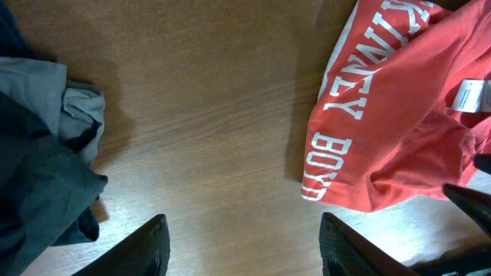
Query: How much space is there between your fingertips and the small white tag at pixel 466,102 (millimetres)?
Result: 294 millimetres
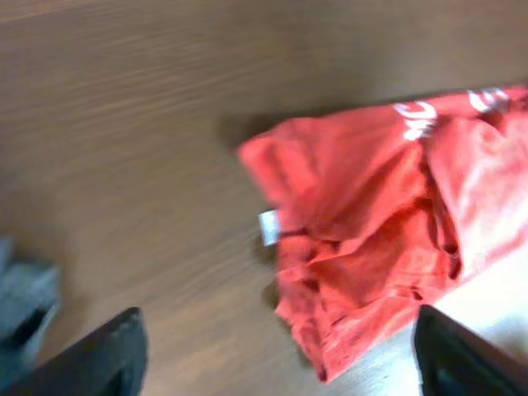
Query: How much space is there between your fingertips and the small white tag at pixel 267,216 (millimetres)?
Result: 265 millimetres
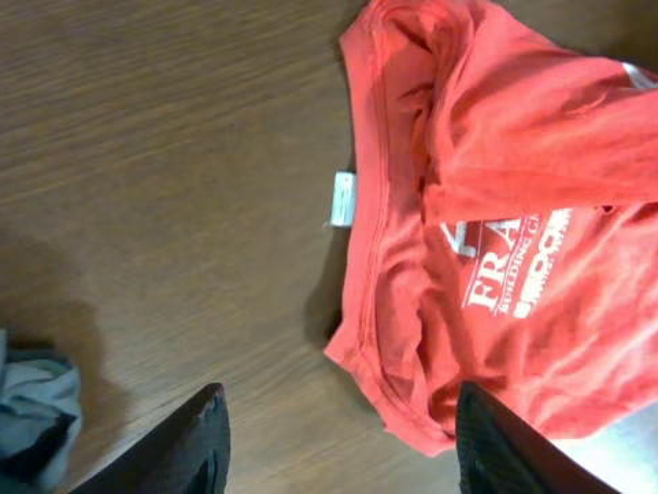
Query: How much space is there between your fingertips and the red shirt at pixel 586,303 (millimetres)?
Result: 300 millimetres
